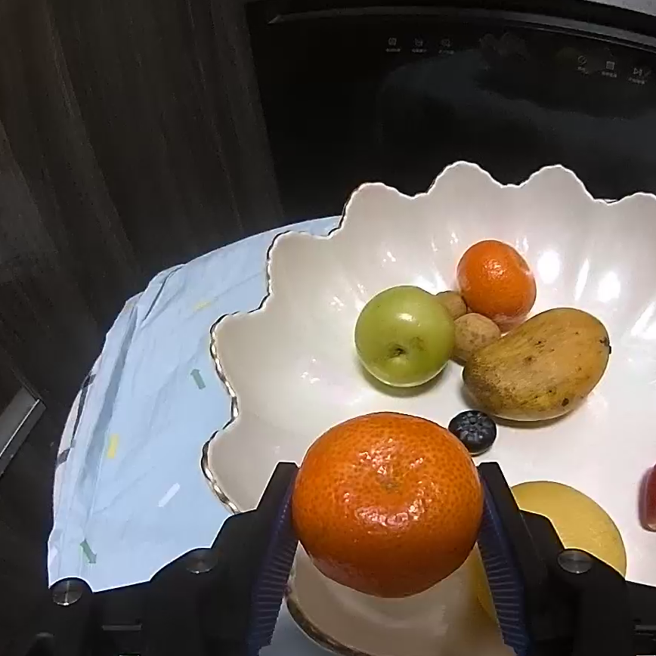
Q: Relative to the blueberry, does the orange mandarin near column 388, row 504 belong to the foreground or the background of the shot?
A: the foreground
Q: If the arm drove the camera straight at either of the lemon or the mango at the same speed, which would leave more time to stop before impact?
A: the mango
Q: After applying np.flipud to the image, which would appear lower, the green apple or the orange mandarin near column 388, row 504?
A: the green apple
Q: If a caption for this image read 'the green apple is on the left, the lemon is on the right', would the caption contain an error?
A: no
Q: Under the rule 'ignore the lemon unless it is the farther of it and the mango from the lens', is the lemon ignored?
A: yes
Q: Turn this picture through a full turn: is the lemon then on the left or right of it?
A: right
